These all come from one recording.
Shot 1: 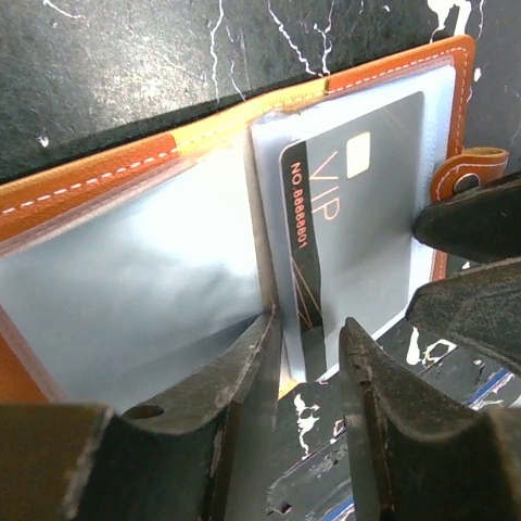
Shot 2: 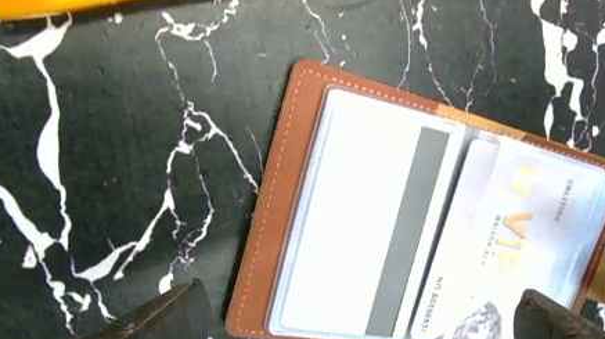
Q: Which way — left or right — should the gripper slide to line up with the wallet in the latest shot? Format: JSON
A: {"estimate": "right"}
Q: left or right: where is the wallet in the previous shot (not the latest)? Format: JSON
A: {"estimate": "left"}
